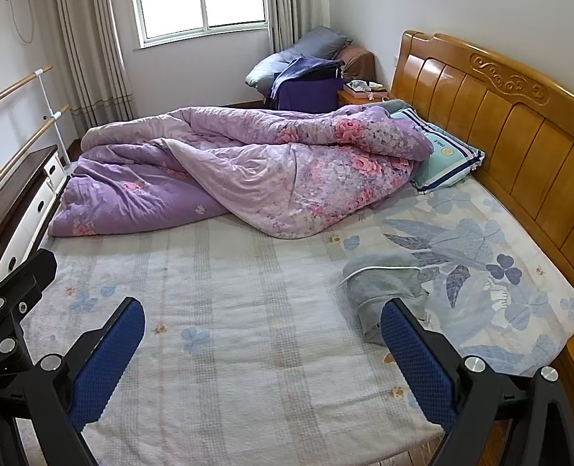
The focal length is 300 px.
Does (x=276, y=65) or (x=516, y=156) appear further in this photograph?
(x=276, y=65)

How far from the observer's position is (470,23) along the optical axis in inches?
42.91

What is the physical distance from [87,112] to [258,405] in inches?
135.23

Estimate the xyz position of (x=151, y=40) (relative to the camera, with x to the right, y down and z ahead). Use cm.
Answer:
(-140.8, -204.1, 250.3)

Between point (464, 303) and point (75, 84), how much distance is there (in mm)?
3686

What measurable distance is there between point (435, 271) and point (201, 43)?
3039 millimetres

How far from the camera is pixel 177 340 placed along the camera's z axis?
765 millimetres

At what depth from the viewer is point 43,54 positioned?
1.996m

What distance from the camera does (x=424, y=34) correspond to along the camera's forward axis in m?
1.434

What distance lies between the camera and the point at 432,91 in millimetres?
1462

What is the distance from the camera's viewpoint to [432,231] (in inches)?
41.84

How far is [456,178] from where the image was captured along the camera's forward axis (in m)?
1.229

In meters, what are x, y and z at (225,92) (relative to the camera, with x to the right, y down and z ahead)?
(-0.658, -1.547, 3.031)

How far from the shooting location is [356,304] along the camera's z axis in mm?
800

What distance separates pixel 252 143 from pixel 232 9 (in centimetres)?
233.2

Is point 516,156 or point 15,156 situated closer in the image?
point 516,156

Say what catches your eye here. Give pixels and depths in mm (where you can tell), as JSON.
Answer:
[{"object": "purple floral quilt", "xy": [251, 173], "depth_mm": 1120}, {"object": "striped pillow", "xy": [448, 160], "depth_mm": 1239}, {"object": "dark-topped low cabinet", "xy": [20, 202], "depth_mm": 1490}, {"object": "bed", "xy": [241, 389], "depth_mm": 672}, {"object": "grey garment", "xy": [384, 296]}]

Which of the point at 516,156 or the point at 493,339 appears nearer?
the point at 493,339
